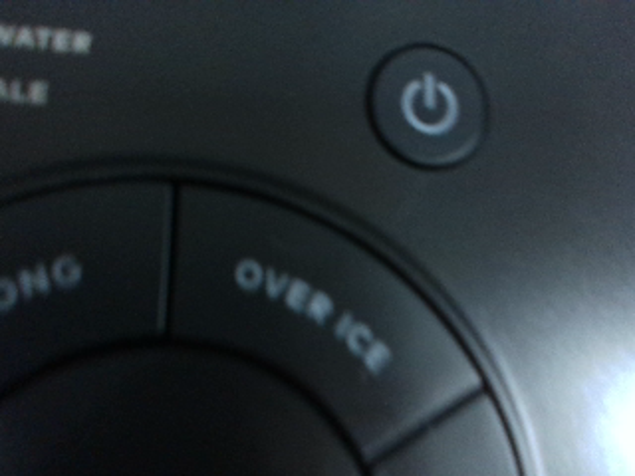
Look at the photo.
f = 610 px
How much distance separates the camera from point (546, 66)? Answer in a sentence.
I'd say 6.3 cm.
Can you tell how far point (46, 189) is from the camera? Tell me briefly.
Approximately 5.0 cm.
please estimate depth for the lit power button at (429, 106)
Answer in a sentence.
It's 5.9 cm away.
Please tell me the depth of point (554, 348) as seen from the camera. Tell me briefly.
Around 5.9 cm.
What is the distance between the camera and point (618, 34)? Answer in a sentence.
I'd estimate 6.5 cm.
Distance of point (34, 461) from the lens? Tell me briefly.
Close to 4.7 cm.
